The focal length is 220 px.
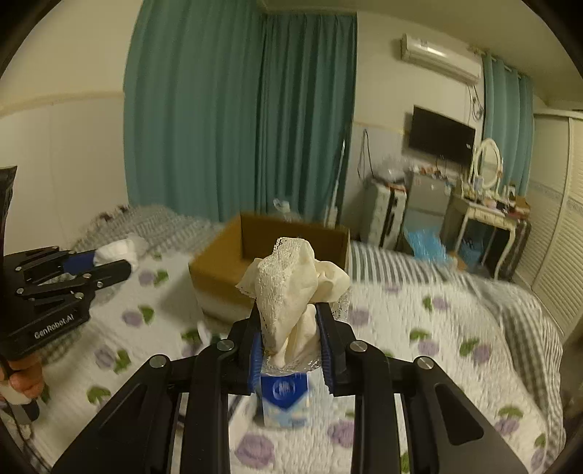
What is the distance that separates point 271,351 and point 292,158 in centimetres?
222.9

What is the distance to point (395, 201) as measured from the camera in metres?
1.65

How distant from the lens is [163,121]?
87.7 cm

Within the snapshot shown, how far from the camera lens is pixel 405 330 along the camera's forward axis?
336mm

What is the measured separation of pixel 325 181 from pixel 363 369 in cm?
224.5

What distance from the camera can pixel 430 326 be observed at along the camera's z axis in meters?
0.34

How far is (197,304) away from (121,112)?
2.597 ft

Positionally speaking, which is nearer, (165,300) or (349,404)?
(349,404)

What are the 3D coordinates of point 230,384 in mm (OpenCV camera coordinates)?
(-20, 46, 61)

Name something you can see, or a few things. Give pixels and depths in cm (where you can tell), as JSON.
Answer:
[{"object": "blue tissue pack", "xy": [285, 397], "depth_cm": 20.7}, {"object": "air conditioner", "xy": [437, 59]}, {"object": "wall television", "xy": [441, 134], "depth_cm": 158.6}, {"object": "cream lace cloth", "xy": [291, 280]}, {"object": "open cardboard box", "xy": [258, 237], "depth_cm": 46.1}]

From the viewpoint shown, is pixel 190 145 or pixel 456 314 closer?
pixel 456 314

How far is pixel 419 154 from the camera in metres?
1.77

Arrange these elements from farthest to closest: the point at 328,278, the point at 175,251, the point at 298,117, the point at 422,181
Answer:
1. the point at 298,117
2. the point at 422,181
3. the point at 175,251
4. the point at 328,278

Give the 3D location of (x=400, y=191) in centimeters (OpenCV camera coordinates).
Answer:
(87.6, -42.6, 161.5)

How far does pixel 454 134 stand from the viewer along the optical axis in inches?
60.61

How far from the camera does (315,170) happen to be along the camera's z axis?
215.0 cm

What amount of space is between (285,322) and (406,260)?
52.2cm

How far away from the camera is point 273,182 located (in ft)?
7.47
